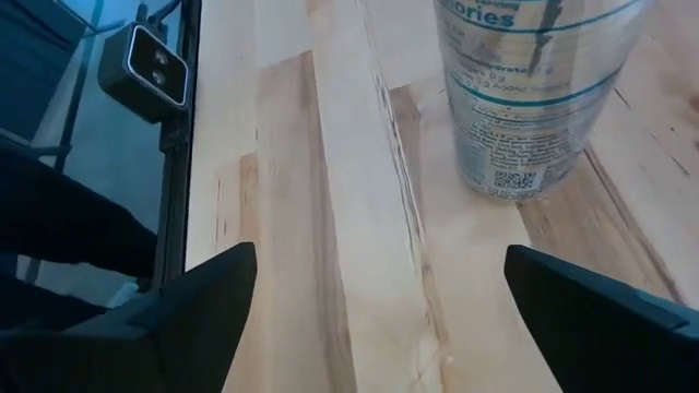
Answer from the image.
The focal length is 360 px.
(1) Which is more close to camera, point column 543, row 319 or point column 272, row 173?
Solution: point column 543, row 319
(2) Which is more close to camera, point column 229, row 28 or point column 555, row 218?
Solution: point column 555, row 218
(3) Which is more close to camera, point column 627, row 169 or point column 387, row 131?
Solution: point column 627, row 169
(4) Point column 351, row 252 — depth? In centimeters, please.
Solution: roughly 17.7 cm
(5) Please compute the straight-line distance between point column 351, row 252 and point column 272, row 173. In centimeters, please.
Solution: roughly 7.3 cm
